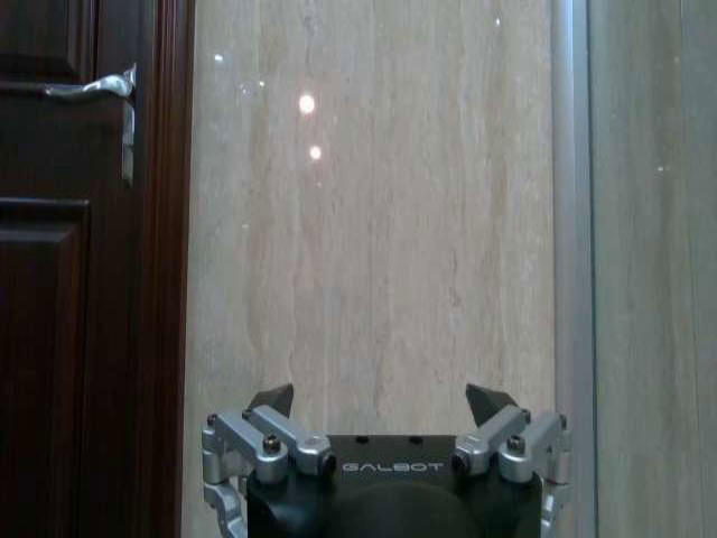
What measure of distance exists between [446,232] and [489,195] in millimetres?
74

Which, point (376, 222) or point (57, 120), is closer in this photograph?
point (376, 222)

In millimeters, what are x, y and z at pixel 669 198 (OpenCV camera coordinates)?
(454, -85, 537)

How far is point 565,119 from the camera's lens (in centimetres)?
50.6

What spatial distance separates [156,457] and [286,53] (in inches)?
16.89

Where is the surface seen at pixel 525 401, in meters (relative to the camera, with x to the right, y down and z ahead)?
(0.227, 0.132, 0.506)

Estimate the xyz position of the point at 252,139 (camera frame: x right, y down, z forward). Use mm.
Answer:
(-149, -138, 491)

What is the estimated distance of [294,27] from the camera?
503mm

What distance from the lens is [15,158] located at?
558 mm

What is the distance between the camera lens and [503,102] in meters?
0.52

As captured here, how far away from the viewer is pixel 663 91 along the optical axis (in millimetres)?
541

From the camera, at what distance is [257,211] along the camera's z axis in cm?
48.7

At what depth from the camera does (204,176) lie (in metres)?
0.48

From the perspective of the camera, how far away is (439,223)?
507mm

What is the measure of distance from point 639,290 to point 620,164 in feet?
0.46

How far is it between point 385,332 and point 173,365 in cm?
27.3

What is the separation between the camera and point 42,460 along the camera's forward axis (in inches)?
21.43

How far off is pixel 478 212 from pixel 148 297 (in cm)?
44.5

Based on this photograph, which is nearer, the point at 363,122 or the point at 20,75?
the point at 363,122

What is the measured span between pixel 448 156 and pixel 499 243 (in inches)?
4.59
